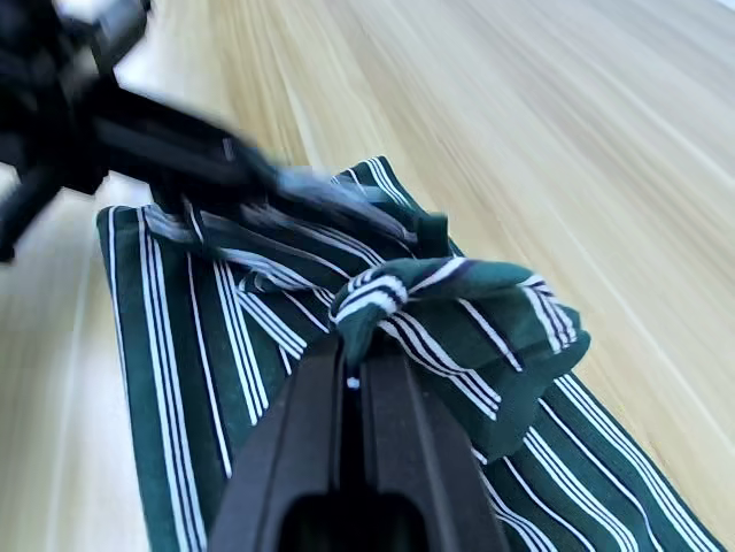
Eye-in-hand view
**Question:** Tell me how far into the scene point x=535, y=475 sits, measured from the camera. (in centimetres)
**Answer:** Approximately 15.2 cm.

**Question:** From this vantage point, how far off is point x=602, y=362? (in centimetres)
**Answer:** Estimated at 18.8 cm.

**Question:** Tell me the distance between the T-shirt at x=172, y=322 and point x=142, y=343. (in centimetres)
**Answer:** It comes to 1.6 cm.

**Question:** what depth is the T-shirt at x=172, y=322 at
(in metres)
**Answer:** Around 0.174 m.

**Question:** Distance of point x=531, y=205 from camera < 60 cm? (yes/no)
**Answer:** Yes

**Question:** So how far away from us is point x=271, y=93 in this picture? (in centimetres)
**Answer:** About 30.3 cm from the camera.

